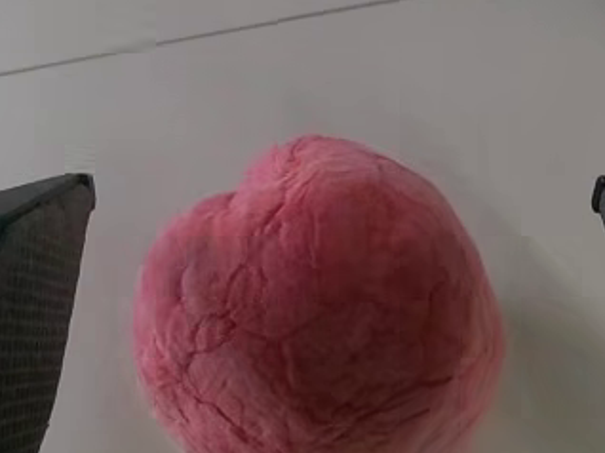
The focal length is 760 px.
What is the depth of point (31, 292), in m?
0.081
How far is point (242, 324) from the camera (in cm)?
11.1
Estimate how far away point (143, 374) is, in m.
0.125
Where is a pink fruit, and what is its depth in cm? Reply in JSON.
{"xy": [322, 326], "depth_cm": 10.9}
